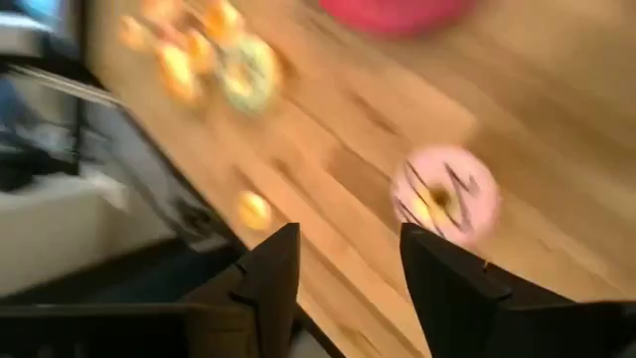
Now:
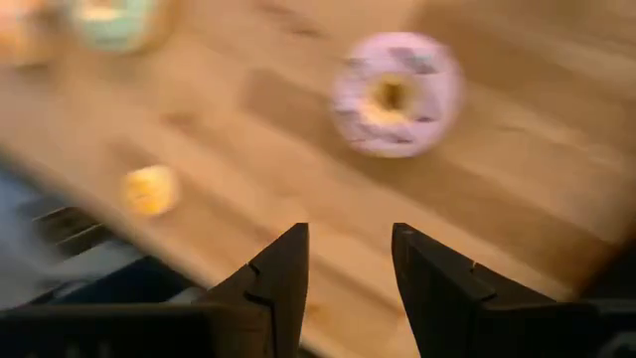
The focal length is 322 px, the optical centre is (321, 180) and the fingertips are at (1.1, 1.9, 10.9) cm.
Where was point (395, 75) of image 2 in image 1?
[445, 183]
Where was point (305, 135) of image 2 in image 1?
[369, 203]
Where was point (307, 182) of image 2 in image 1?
[367, 239]
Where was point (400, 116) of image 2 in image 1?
[443, 216]
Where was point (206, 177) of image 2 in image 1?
[291, 213]
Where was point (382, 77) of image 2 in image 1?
[434, 181]
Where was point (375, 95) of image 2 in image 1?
[425, 194]
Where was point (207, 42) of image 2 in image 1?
[310, 115]
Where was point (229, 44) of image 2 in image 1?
[325, 120]
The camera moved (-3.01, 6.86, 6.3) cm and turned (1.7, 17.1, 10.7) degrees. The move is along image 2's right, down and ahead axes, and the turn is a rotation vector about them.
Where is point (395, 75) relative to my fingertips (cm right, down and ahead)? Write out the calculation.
Same point in image 1: (445, 183)
Lens distortion: small
Corrected for the turn = (445, 183) rotated by (-1.7, -17.1, -10.7) degrees = (343, 179)
Parallax in y = 179 - 75 = 104 px
Pixels from centre = 179 - 180 = -1 px
Depth = (focal length * move down - pixels from centre * move ahead) / parallax = (322 * 6.86 - (-1) * 6.3) / 104 = (2208.92 - (-6.3)) / 104 = 2215.22 / 104 = 21.3 cm
Right of the camera = (x - centre x) * depth / focal length = (395 - 321) * 21.3 / 322 = 4.9 cm
Down from the camera = (y - centre y) * depth / focal length = (75 - 180) * 21.3 / 322 = -6.9 cm
From the fingertips = (right, down, depth) - fingertips = (4.9, -6.9, 21.3) - (1.1, 1.9, 10.9) = (3.8, -8.8, 10.4) cm
If I closed now, would that point be between the fingertips? no
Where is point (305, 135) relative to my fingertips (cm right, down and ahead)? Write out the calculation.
Same point in image 1: (369, 203)
Lens distortion: small
Corrected for the turn = (369, 203) rotated by (-1.7, -17.1, -10.7) degrees = (277, 212)
Parallax in y = 212 - 135 = 77 px
Pixels from centre = 212 - 180 = 32 px
Depth = (focal length * move down - pixels from centre * move ahead) / parallax = (322 * 6.86 - 32 * 6.3) / 77 = (2208.92 - 201.6) / 77 = 2007.32 / 77 = 26.1 cm
Right of the camera = (x - centre x) * depth / focal length = (305 - 321) * 26.1 / 322 = -1.3 cm
Down from the camera = (y - centre y) * depth / focal length = (135 - 180) * 26.1 / 322 = -3.6 cm
From the fingertips = (right, down, depth) - fingertips = (-1.3, -3.6, 26.1) - (1.1, 1.9, 10.9) = (-2.4, -5.5, 15.2) cm
If I closed now, would that point be between the fingertips? no
